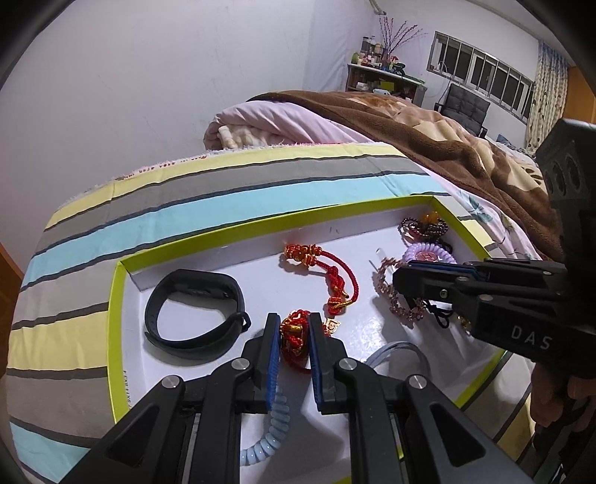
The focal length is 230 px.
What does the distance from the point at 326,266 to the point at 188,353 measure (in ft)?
0.350

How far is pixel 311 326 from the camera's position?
107mm

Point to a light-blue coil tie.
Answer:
(268, 439)

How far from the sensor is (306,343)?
115 millimetres

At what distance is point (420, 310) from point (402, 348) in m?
0.033

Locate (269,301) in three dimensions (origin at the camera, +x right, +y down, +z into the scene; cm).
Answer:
(-1.7, 2.6, 14.5)

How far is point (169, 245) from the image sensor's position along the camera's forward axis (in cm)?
12.9

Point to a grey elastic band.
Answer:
(395, 353)

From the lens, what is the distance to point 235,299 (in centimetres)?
12.9

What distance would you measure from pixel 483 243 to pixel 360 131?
0.408m

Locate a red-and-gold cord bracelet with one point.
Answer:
[294,340]

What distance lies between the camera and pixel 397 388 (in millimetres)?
68

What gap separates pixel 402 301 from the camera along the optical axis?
14.9 cm

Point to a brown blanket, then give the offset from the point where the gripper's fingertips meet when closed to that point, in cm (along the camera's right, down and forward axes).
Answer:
(428, 134), offset (39.9, -41.2, 39.3)

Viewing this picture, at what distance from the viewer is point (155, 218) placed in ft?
0.620

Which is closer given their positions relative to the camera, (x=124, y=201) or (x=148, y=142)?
(x=124, y=201)

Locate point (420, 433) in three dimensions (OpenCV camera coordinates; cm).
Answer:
(3.6, 5.0, 4.4)

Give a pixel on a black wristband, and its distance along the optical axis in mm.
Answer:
[194,312], 134 mm

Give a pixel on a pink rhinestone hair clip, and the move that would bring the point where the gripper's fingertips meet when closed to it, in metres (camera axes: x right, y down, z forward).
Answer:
[395, 301], offset (0.071, -0.006, 0.018)

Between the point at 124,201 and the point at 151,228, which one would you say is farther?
the point at 124,201

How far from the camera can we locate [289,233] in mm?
162

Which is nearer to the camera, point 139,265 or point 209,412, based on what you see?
point 209,412

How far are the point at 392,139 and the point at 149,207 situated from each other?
576 mm
